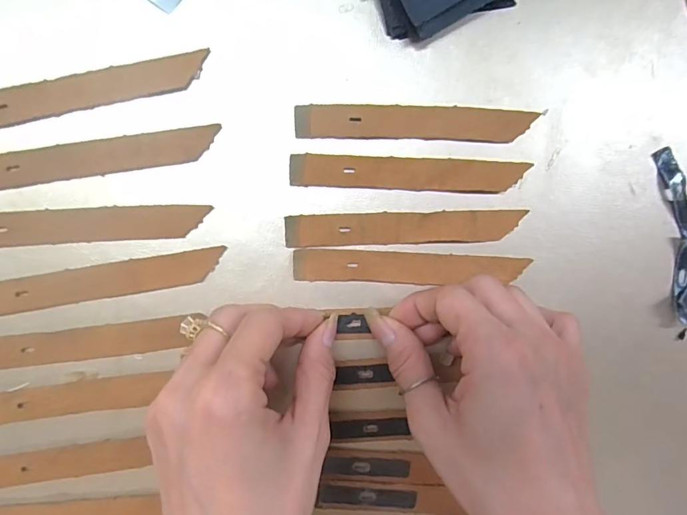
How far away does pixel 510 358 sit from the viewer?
0.173 metres

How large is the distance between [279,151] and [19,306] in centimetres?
14.9

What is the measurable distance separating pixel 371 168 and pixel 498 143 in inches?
2.76

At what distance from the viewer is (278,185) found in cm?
23.0

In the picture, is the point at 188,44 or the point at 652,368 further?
the point at 652,368

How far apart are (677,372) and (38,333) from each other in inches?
13.78

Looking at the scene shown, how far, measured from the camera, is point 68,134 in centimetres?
21.6

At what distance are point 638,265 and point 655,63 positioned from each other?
11.2cm

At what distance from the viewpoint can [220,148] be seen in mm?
226

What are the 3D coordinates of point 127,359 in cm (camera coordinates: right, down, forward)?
(-11.0, 5.2, 22.7)

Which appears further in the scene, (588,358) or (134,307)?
(588,358)

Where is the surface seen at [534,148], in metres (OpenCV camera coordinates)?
(0.104, -0.059, 0.242)

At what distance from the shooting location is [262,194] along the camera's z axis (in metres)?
0.230

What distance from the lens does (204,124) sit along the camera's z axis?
0.731 feet

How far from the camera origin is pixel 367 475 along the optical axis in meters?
0.243

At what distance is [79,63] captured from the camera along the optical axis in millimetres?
215

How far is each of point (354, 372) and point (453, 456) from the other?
0.232 feet

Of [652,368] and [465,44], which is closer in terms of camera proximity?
[465,44]

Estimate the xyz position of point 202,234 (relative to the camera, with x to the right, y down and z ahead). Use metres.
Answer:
(-0.072, -0.012, 0.228)

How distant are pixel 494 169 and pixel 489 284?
6.6 centimetres

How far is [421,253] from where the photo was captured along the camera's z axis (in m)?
0.240
